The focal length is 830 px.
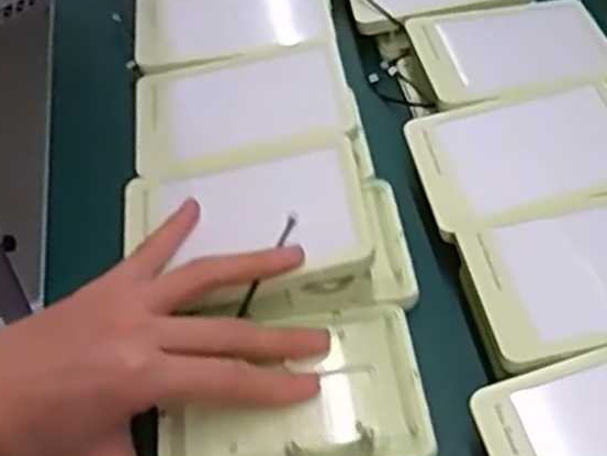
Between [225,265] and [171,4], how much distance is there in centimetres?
28.5

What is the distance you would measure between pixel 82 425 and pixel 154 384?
3.7 centimetres

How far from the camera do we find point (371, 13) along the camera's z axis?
62.3cm

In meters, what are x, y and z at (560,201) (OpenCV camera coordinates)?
(0.149, -0.016, 0.471)

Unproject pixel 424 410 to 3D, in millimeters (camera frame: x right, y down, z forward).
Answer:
(61, 93, 415)

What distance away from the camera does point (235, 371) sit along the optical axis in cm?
40.5

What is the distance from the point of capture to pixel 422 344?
0.465 metres

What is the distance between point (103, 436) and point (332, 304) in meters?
0.144

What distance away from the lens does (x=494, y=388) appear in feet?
1.300

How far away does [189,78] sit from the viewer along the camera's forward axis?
0.573m

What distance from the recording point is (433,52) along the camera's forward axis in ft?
1.898

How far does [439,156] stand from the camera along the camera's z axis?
51.7 cm

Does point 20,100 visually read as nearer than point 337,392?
No

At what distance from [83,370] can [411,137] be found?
25.4cm

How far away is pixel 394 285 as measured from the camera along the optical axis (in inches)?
18.57

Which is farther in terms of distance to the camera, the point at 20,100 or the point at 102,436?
the point at 20,100

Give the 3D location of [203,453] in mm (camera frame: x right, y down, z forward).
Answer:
(-47, 108, 404)

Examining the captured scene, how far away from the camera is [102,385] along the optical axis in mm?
381

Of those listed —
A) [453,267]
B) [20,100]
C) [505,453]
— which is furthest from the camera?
[20,100]

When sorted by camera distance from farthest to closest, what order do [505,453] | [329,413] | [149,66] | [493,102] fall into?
[149,66], [493,102], [329,413], [505,453]

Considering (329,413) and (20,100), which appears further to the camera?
(20,100)

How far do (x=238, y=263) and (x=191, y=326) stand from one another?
0.138 ft

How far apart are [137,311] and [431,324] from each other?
16.4 cm
